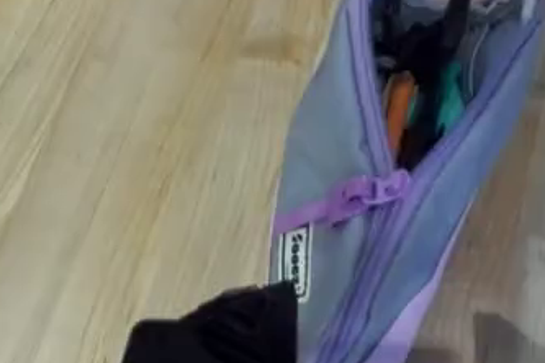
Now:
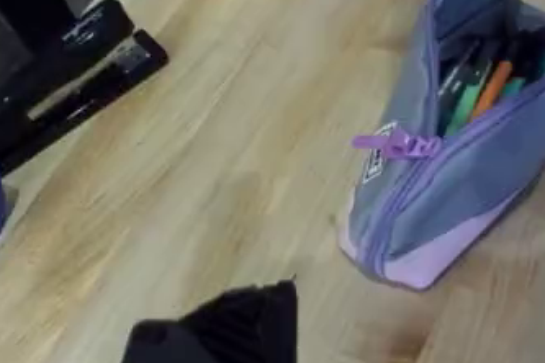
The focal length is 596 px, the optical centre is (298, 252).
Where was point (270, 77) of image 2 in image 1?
[109, 109]
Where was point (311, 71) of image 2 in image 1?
[165, 95]
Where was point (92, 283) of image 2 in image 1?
out of view
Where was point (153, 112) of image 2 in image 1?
out of view
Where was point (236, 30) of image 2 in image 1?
[48, 37]
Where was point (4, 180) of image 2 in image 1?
out of view
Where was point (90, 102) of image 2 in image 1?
out of view
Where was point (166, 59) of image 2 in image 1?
out of view
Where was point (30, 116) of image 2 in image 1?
out of view
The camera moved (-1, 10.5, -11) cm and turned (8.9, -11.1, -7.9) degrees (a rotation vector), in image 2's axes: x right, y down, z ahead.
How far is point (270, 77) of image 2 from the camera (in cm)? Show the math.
Same point in image 1: (109, 109)
Lens distortion: small
With the camera's turn undone = (109, 109) rotated by (-8.9, 11.1, 7.9) degrees = (247, 192)
Shift in y = 192 - 77 = 115 px
Pixels from centre = 192 - 252 = -60 px
Depth = (focal length × move down - pixels from centre × move ahead) / shift = (596 × 10.5 - (-60) × (-11)) / 115 = (6258 - 660) / 115 = 5598 / 115 = 48.7 cm
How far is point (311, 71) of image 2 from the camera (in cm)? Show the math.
Same point in image 1: (165, 95)
Lens distortion: small
With the camera's turn undone = (165, 95) rotated by (-8.9, 11.1, 7.9) degrees = (300, 185)
Shift in y = 185 - 71 = 114 px
Pixels from centre = 185 - 252 = -67 px
Depth = (focal length × move down - pixels from centre × move ahead) / shift = (596 × 10.5 - (-67) × (-11)) / 114 = (6258 - 737) / 114 = 5521 / 114 = 48.4 cm
